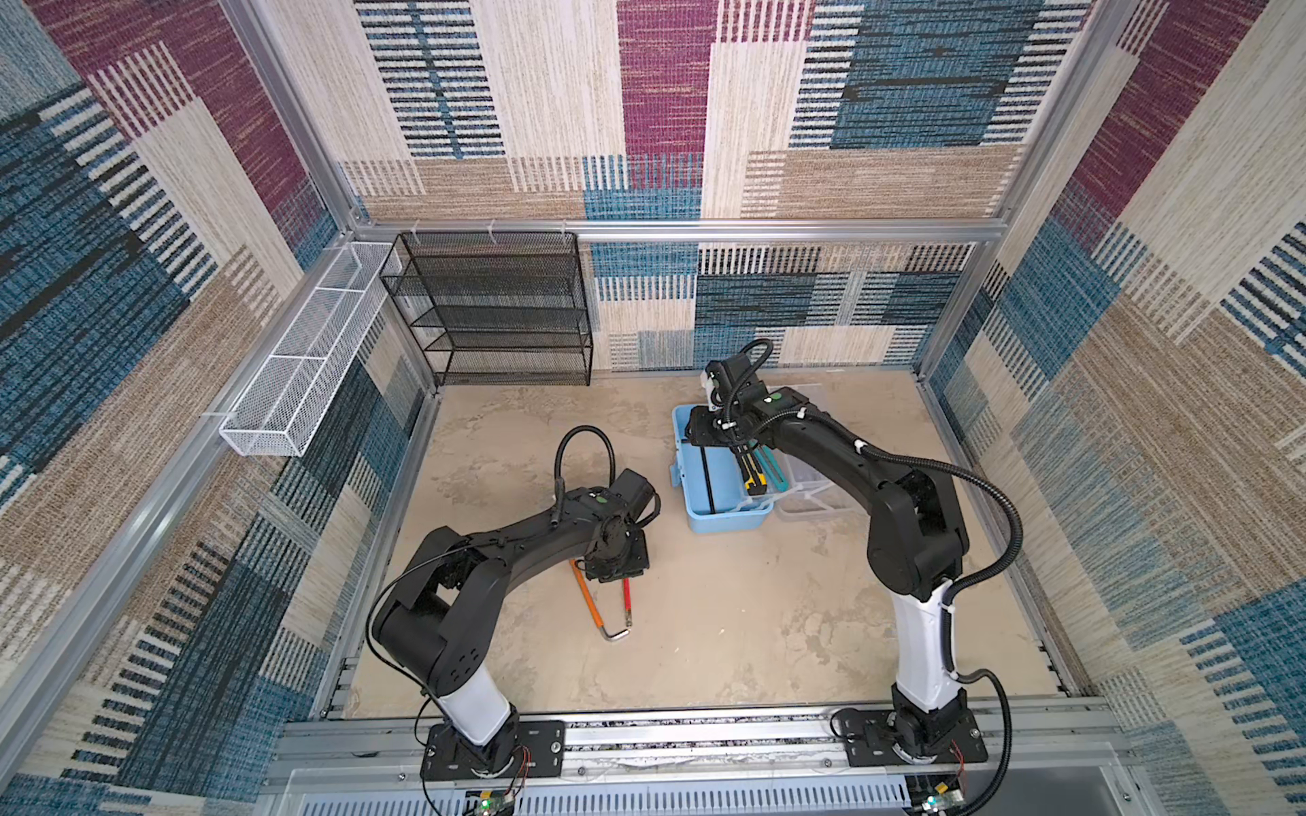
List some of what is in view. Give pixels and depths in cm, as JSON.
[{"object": "black wire mesh shelf", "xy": [478, 308], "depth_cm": 112.5}, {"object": "aluminium front rail", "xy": [737, 764], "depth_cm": 73.8}, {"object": "white wire mesh basket", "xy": [351, 294], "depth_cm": 89.9}]
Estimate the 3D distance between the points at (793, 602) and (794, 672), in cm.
11.3
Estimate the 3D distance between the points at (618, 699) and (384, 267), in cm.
80.4
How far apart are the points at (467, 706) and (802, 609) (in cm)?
54.8
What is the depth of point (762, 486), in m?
0.932
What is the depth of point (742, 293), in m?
1.117
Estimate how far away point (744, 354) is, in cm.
76.4
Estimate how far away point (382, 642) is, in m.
0.477
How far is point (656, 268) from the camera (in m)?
1.063
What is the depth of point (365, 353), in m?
1.013
